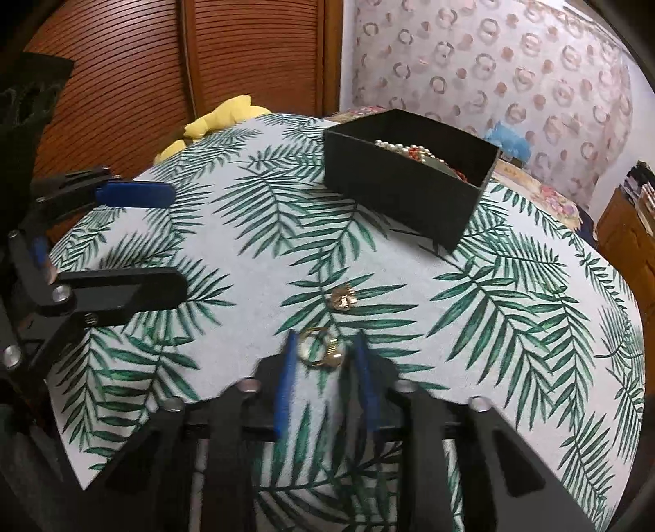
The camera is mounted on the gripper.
How far is pixel (425, 381) from where the picture was taken?
=> 11.6 centimeters
How much extra depth does pixel (514, 138) have over pixel (269, 409)?
=> 117.4 centimeters
At what distance from the camera does pixel (238, 83) appear?
=> 74.2 centimeters
